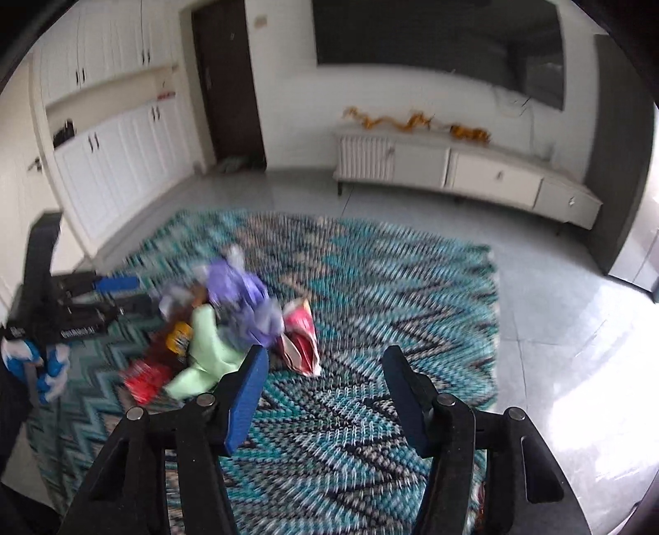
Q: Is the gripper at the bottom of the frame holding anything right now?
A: No, the jaws are open and empty
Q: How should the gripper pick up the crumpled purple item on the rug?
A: Pinch a raised fold gently and lift slowly, since it looks thin and soft.
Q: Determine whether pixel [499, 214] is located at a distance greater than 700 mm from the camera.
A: Yes.
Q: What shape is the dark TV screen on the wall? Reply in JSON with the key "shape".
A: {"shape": "rectangular"}
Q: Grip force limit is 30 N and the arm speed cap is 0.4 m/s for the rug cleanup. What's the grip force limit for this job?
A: 30 N
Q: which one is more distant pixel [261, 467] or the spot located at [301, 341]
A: The spot located at [301, 341].
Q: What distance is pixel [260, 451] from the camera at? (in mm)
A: Roughly 162 mm.
